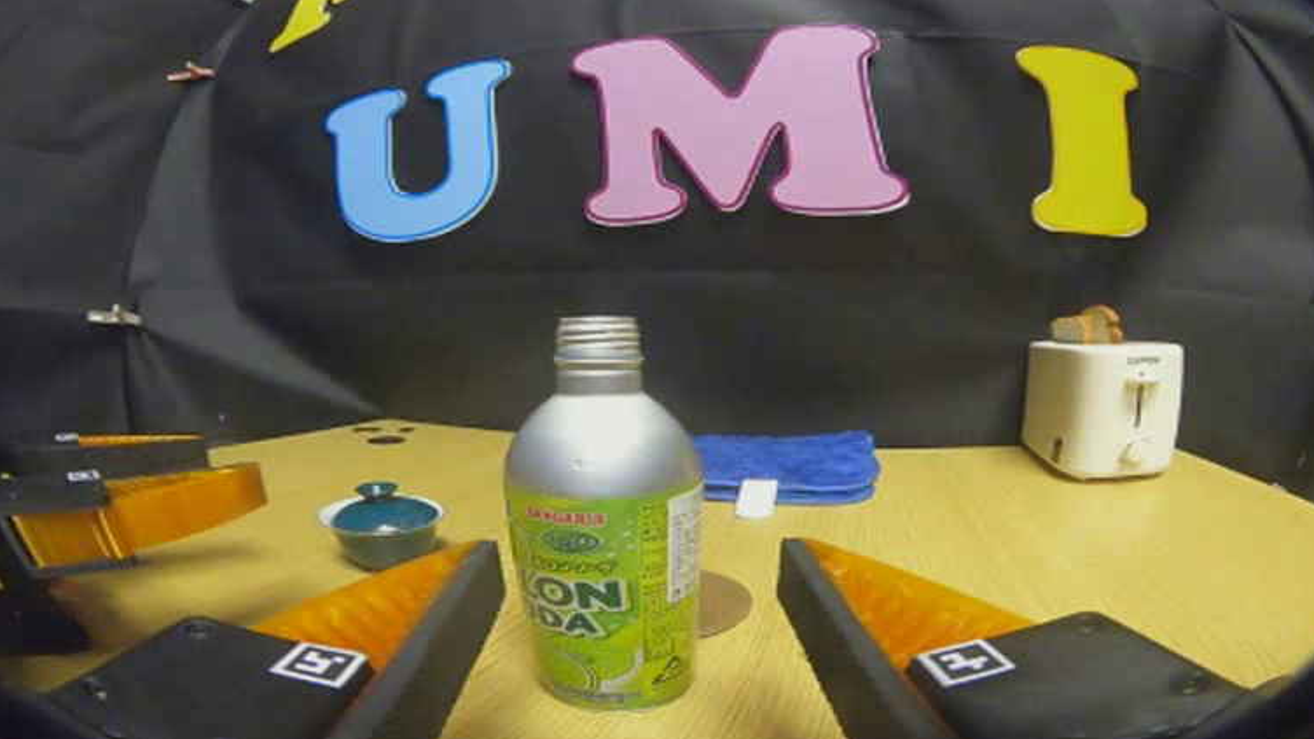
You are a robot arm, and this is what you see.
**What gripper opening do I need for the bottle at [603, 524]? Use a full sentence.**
The real-world width of the bottle at [603, 524] is close to 7.3 cm.

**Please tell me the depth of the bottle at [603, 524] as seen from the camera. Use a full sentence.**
In this image, the depth of the bottle at [603, 524] is roughly 17.9 cm.

